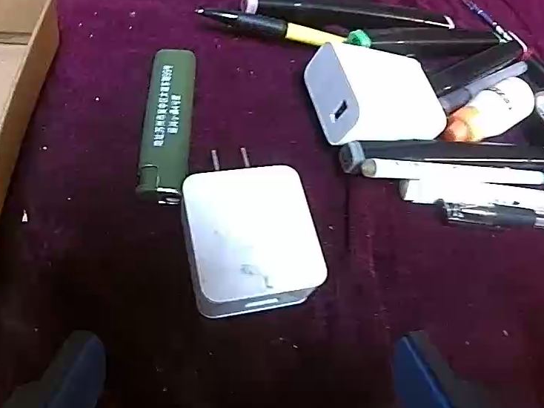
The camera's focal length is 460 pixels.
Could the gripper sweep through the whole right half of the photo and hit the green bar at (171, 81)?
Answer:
No.
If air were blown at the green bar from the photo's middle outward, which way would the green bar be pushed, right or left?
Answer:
Left.
